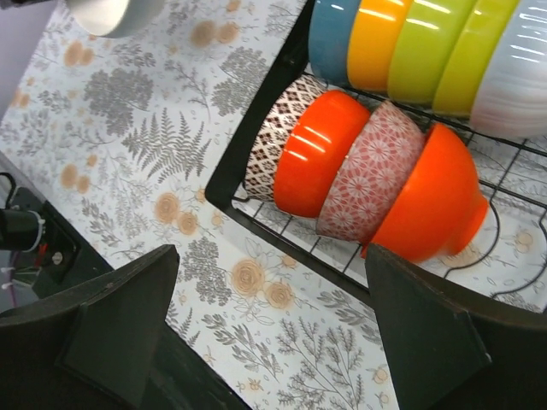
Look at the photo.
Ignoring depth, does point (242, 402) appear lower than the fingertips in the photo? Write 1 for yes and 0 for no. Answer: 1
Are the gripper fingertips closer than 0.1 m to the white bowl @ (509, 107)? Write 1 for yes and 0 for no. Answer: 0
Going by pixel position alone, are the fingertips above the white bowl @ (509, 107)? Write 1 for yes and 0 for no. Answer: 0
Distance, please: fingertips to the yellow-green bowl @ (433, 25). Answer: 0.184 m
